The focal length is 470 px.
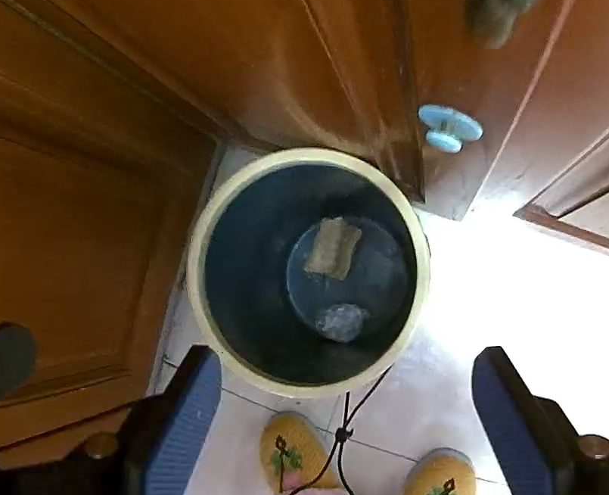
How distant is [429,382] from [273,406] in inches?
9.05

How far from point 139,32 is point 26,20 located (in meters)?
0.118

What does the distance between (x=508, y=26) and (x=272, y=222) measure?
0.470m

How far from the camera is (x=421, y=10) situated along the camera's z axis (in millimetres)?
133

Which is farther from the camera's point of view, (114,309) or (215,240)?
(114,309)

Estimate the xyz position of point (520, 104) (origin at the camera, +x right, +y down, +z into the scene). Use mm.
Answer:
(94, -62, 180)

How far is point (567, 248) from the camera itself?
566mm

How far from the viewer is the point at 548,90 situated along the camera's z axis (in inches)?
6.33

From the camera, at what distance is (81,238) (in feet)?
1.500

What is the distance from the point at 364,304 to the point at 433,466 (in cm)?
25.5

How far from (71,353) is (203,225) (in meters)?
0.222

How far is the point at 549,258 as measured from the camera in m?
0.573

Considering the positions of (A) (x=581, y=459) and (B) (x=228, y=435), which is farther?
(B) (x=228, y=435)

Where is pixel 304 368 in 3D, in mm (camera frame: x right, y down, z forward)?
(-1, 132, 499)

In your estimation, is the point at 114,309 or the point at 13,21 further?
the point at 114,309

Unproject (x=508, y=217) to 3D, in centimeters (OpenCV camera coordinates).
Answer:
(26.8, -3.8, 57.2)

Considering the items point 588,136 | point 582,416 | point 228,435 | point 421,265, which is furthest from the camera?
point 228,435

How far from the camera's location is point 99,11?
0.253 m

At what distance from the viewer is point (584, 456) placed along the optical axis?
0.068 meters

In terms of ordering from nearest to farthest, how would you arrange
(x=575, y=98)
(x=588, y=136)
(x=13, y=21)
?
(x=575, y=98)
(x=588, y=136)
(x=13, y=21)

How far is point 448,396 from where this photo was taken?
0.603 metres

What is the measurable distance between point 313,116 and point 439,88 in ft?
0.576

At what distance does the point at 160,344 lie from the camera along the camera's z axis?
0.687 m
